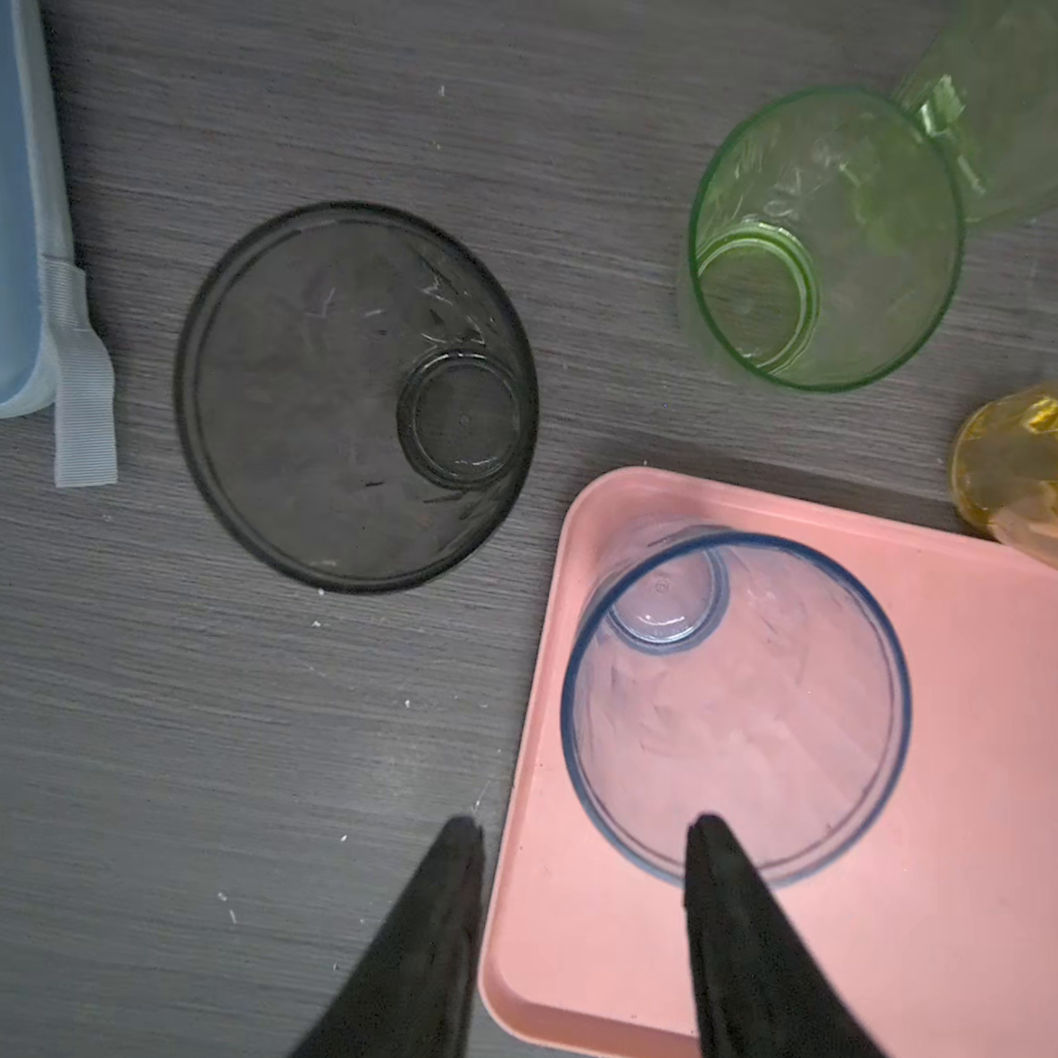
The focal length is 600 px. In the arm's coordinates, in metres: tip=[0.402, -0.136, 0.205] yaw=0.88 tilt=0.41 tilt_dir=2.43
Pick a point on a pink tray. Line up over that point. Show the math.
Pink tray: pixel (1054, 912)
Going straight down, the gripper lands at: (572, 724)
Gap right in the picture ≈ 0.242 m
Gap up in the picture ≈ -0.150 m
Picture right, in the arm's axes = (cos(yaw), sin(yaw)) = (cos(0.88), sin(0.88)) = (0.637, 0.771)
Picture up, in the arm's axes = (-sin(yaw), cos(yaw)) = (-0.771, 0.637)
Move = gap right × picture right + gap up × picture up = 0.242 × (0.637, 0.771) + (-0.150) × (-0.771, 0.637) = (0.270, 0.091) m
New position = tip + move = (0.402, -0.136) + (0.270, 0.091) = (0.672, -0.045) m
Length of the move = √(0.270² + 0.091²) = 0.285 m
Lined up before the move (within 0.02 m)? 0.285 ≥ 0.02, so no
